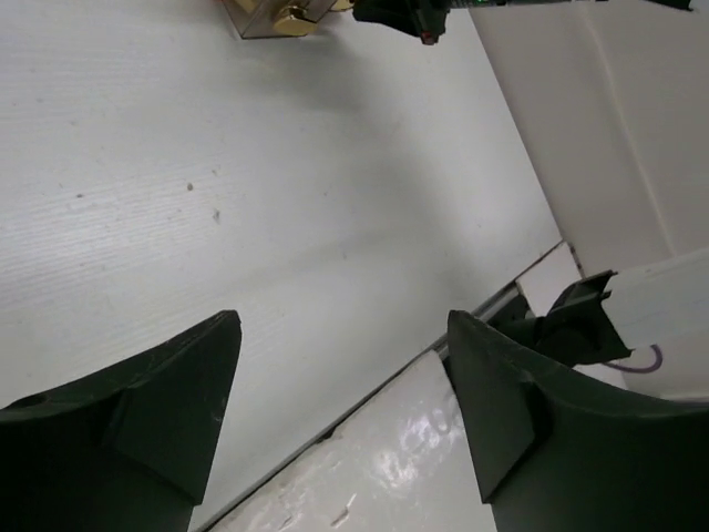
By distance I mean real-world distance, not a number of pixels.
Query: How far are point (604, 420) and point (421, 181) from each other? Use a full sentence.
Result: The Euclidean distance from point (604, 420) to point (421, 181) measures 18.0 inches.
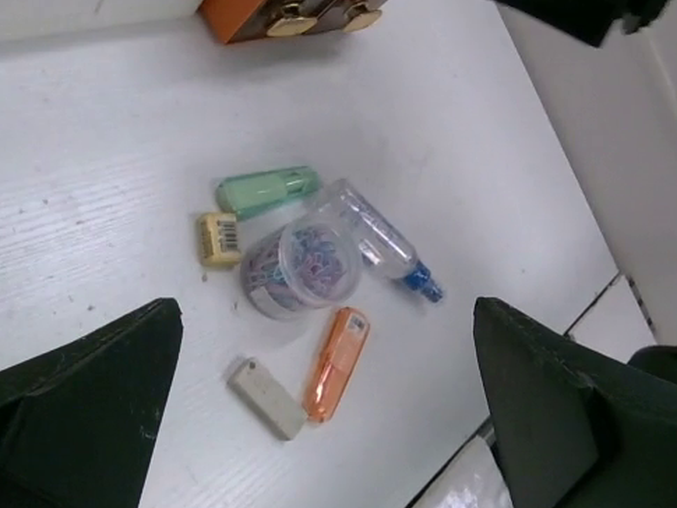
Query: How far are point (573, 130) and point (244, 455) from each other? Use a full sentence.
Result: The Euclidean distance from point (573, 130) to point (244, 455) measures 24.2 inches.
